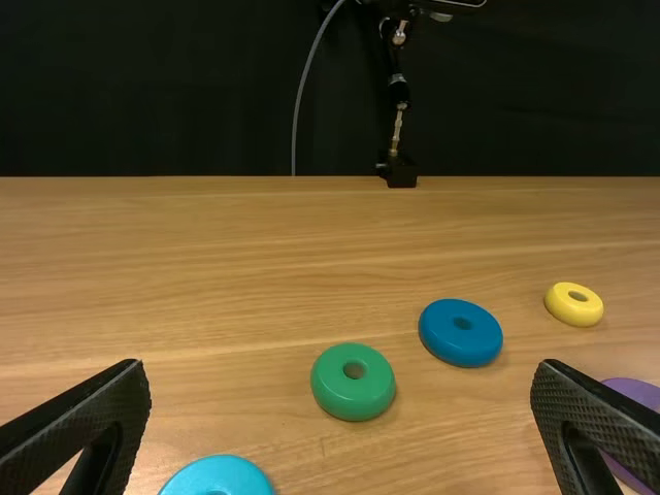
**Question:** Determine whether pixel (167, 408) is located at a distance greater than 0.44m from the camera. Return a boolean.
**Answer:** false

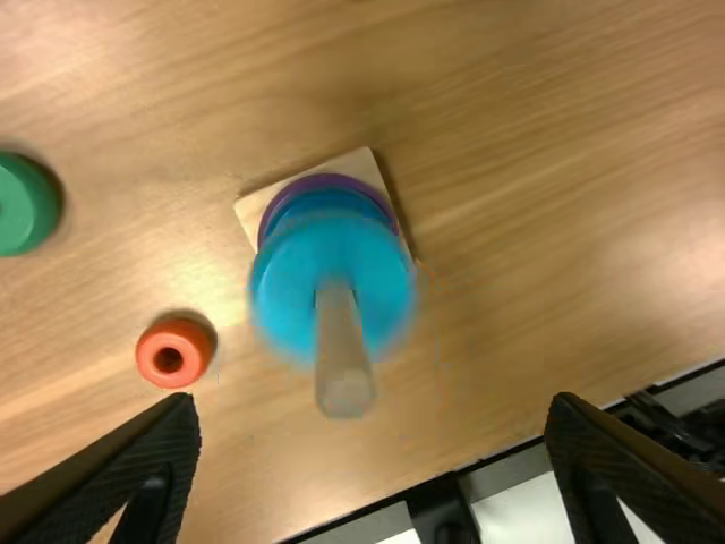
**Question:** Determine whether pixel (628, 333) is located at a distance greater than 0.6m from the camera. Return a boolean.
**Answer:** false

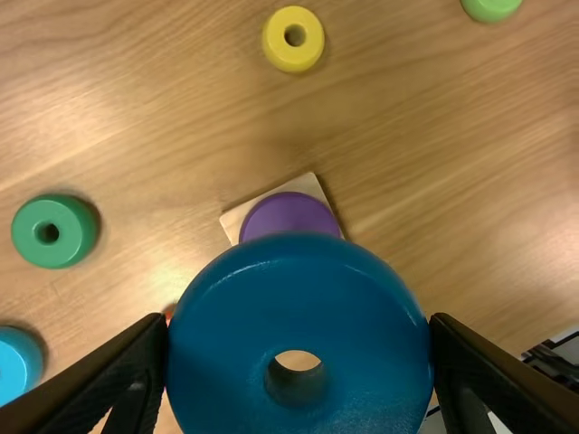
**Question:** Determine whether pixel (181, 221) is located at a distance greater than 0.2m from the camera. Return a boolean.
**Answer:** true

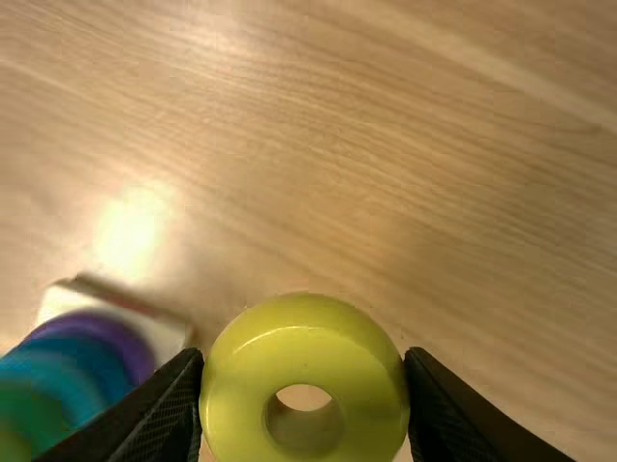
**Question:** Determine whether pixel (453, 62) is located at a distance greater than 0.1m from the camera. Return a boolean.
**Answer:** true

